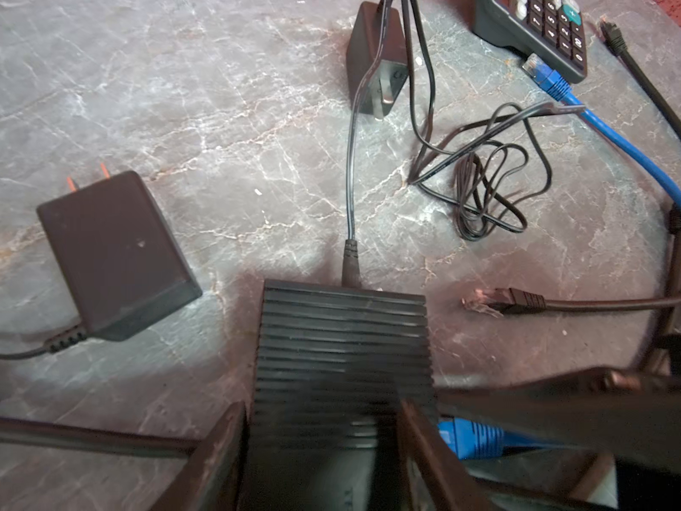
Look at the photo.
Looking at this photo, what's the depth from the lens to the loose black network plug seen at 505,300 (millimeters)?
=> 153 millimeters.
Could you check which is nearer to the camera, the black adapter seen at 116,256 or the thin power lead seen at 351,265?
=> That would be the black adapter.
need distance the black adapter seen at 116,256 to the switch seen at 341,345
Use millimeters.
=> ~83 millimeters
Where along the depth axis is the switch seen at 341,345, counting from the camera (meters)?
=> Estimated at 0.101 meters.
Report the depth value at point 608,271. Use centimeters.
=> Close to 20.3 centimeters.
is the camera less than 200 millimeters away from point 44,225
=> Yes
